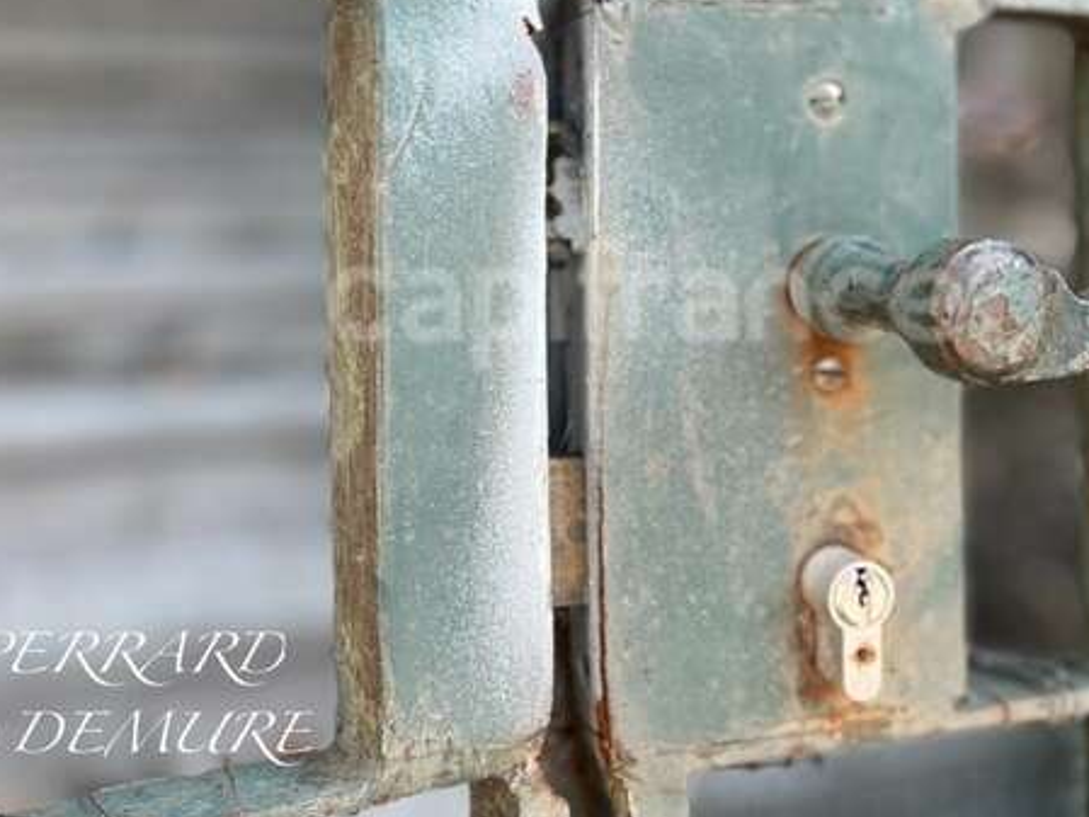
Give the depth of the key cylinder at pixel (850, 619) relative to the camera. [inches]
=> 21.7
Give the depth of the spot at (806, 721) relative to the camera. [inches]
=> 21.9
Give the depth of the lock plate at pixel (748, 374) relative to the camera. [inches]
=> 21.7
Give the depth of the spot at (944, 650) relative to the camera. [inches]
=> 22.4
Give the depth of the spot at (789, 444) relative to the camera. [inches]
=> 21.9
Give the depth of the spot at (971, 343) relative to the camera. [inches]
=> 19.7
